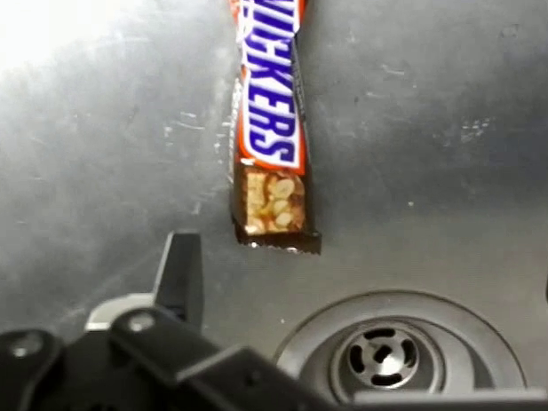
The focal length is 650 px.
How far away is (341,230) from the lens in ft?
0.872

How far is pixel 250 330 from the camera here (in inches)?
11.05

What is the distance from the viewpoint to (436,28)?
240mm

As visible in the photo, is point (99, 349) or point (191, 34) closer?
point (99, 349)

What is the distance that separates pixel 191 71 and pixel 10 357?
0.164m

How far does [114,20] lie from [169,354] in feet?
0.575

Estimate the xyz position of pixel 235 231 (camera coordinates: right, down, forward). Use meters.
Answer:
(-0.015, 0.010, 0.249)

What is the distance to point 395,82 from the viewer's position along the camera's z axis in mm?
247

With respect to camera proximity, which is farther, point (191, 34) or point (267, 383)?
point (191, 34)

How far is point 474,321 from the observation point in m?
0.279

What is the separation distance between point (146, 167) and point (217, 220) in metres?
0.036

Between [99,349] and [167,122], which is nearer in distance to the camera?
[99,349]

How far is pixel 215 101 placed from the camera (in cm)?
25.1

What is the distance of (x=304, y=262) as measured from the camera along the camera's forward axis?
0.271 metres

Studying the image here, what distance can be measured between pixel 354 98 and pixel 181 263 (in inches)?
5.26

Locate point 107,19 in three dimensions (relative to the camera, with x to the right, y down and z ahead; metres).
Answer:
(-0.064, -0.071, 0.243)

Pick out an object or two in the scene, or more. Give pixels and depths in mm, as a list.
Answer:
- drain (385, 356): 305 mm
- brown packet (273, 81): 224 mm

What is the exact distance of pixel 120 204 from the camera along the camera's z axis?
0.265 metres
